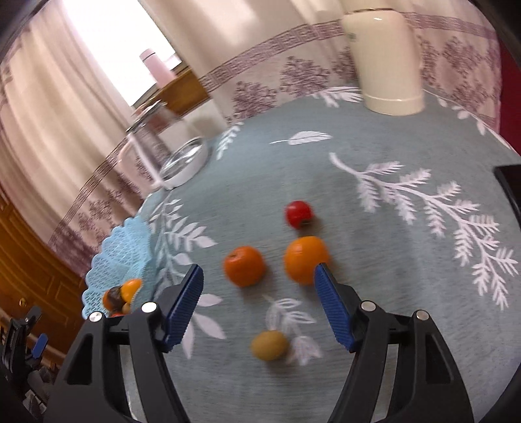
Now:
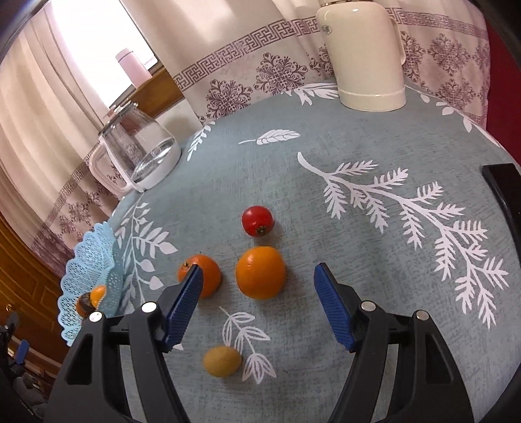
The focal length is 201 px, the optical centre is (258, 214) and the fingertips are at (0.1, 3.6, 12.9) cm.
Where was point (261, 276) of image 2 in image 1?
[307, 263]
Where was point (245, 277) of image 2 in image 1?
[295, 265]
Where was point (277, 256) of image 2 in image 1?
[320, 245]
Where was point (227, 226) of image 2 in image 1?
[267, 220]
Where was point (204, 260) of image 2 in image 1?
[247, 251]
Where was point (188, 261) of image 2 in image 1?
[232, 252]
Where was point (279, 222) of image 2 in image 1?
[319, 215]
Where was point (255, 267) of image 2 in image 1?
[303, 255]
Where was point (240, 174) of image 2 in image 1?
[276, 172]
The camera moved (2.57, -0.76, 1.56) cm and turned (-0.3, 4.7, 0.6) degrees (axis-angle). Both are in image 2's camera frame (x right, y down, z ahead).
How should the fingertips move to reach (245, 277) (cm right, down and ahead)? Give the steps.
Match in image 1: (295, 265)
Lens distortion: small
With the camera's turn undone = (295, 265) rotated by (0.3, -4.7, -0.6) degrees = (279, 263)
Parallax in x = 279 − 245 = 34 px
Pixels from centre = 279 − 258 = 21 px
Depth = (focal length × move right − pixels from centre × move ahead) ÷ parallax = (201 × 2.57 − 21 × 1.56) ÷ 34 = (516.57 − 32.76) ÷ 34 = 483.81 ÷ 34 = 14.2 cm
Right of the camera ≈ -1.0 cm
Down from the camera ≈ 4.6 cm
Offset = (right, down, depth) − fingertips = (-1.0, 4.6, 14.2) − (0.1, 3.6, 12.9) = (-1.1, 1.0, 1.3) cm
Between the fingers? maybe
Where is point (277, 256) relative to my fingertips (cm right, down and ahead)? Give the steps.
Match in image 1: (320, 245)
Lens distortion: too large to triangulate
Estimated depth ≈ 14.5 cm
Right of the camera = (x − centre x) × depth ÷ focal length = (277 − 258) × 14.5 ÷ 201 = 1.4 cm
Down from the camera = (y − centre y) × depth ÷ focal length = (256 − 214) × 14.5 ÷ 201 = 3.0 cm
Offset = (right, down, depth) − fingertips = (1.4, 3.0, 14.5) − (0.1, 3.6, 12.9) = (1.3, -0.6, 1.6) cm
Between the fingers? no
